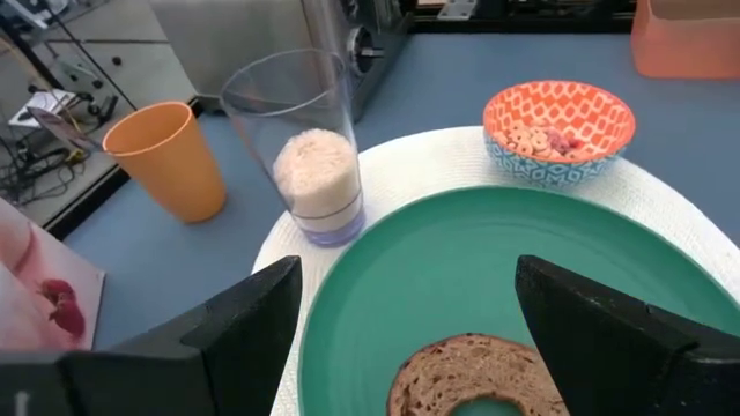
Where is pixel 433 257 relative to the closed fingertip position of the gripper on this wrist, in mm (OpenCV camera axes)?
(38, 16, 189)

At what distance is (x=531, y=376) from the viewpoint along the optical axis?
8.24 inches

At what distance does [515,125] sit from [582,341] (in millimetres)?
340

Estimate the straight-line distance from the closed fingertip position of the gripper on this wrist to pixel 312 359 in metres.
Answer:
0.16

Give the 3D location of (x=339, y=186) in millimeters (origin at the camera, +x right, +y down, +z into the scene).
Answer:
(-26, -20, 291)

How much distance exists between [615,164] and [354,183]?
245 mm

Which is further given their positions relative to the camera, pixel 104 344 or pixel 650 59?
pixel 650 59

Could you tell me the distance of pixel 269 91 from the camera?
0.922 ft

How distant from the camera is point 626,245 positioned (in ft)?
0.85

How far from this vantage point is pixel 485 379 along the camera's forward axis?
213 mm

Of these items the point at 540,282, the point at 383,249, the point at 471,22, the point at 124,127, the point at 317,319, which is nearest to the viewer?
the point at 540,282

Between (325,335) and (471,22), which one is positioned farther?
(471,22)

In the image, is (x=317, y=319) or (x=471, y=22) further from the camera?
(x=471, y=22)

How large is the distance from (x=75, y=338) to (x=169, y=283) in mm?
77

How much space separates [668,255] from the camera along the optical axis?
238 mm

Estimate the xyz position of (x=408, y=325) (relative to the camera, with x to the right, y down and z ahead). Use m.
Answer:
(0.026, 0.080, 0.268)

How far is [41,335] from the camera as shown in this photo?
0.26 meters

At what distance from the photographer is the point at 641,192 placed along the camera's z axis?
31.9 centimetres

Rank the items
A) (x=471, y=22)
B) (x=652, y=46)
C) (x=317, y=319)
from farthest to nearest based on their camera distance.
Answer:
(x=471, y=22) > (x=652, y=46) > (x=317, y=319)

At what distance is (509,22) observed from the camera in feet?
1.88

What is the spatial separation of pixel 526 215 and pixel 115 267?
1.269 feet

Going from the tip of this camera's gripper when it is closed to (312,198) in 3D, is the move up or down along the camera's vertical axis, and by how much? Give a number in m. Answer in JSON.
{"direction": "up", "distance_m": 0.030}

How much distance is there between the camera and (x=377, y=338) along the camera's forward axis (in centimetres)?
26.2

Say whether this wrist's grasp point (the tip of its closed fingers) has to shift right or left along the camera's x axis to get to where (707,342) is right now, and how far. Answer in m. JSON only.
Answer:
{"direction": "right", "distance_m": 0.043}

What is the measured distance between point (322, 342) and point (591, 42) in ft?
1.81

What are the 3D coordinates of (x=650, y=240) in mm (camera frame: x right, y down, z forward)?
(185, 19, 247)

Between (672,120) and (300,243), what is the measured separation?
1.320ft
